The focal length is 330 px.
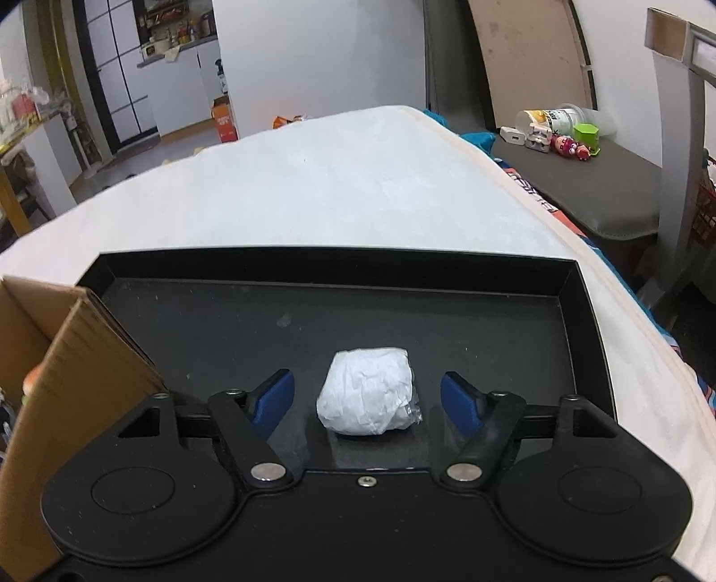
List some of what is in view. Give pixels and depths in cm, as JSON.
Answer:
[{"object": "white crumpled wad", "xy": [368, 396], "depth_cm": 14.2}, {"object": "black tray", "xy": [577, 286], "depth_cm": 16.8}]

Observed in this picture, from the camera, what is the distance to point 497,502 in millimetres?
46

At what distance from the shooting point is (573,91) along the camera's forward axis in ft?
1.758

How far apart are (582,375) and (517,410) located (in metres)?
0.102

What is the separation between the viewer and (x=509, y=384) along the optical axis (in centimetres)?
16.2

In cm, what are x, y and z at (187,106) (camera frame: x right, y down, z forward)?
(-133.6, -139.1, 190.9)

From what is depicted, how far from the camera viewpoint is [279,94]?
1.168m

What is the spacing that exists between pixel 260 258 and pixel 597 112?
2.394ft

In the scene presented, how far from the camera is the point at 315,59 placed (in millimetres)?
1105

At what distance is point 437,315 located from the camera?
19.6 centimetres

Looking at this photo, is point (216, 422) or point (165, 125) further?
point (165, 125)

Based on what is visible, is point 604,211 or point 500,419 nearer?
point 500,419

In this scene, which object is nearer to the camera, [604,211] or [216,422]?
[216,422]

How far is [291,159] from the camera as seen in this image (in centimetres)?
39.9

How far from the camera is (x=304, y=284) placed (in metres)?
0.222

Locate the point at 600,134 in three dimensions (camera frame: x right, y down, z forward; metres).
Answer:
(0.489, -0.337, 0.513)

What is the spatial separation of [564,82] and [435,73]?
0.311 meters

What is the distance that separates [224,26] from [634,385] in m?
1.517
